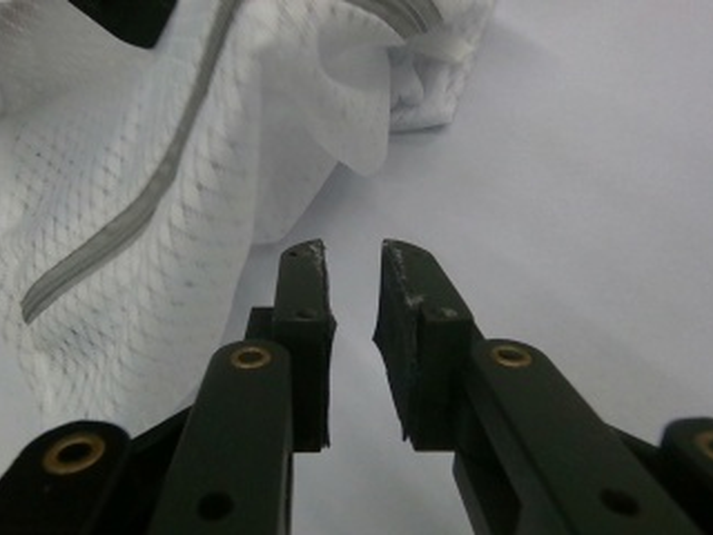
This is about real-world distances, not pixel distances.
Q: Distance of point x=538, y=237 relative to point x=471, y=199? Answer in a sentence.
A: The vector from point x=471, y=199 to point x=538, y=237 has a length of 2.7cm.
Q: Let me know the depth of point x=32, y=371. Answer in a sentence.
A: From the lens, point x=32, y=371 is about 16.7cm away.
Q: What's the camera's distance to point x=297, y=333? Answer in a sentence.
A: From the viewpoint of this photo, point x=297, y=333 is 7.6cm away.
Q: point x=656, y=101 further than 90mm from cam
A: Yes
